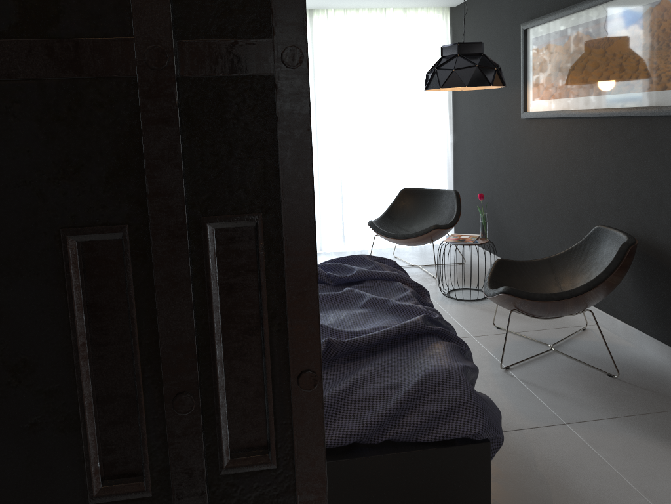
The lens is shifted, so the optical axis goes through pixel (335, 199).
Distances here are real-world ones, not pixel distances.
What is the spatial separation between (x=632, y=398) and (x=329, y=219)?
12.2 ft

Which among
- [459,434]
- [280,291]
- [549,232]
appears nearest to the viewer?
[280,291]

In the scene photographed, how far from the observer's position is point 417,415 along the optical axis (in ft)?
6.13

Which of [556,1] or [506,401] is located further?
[556,1]

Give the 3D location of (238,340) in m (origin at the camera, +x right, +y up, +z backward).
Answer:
(-0.10, -0.15, -0.62)

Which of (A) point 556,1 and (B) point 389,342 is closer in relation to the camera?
(B) point 389,342

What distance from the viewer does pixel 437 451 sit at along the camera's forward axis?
1.83 meters

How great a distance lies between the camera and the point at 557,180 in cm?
415

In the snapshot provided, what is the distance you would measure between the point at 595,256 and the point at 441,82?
154 centimetres

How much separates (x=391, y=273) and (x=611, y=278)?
3.70 feet

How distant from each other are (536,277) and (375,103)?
3.00m

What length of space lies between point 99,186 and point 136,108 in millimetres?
81

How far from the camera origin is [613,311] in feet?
11.8

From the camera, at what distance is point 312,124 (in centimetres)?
598

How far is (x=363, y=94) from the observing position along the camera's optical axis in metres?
6.00

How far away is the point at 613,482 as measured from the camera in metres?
2.16

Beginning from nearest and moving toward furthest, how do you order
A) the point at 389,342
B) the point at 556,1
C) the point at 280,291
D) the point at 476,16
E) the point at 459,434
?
the point at 280,291 → the point at 459,434 → the point at 389,342 → the point at 556,1 → the point at 476,16

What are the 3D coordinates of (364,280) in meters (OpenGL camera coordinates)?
(0.14, -0.40, -2.89)

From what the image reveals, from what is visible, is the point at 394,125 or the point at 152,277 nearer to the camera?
the point at 152,277

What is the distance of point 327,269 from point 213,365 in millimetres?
2475

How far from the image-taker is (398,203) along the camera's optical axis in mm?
5665

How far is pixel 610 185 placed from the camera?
3553 millimetres

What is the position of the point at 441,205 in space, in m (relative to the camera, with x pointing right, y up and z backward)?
(1.01, -0.05, -5.51)
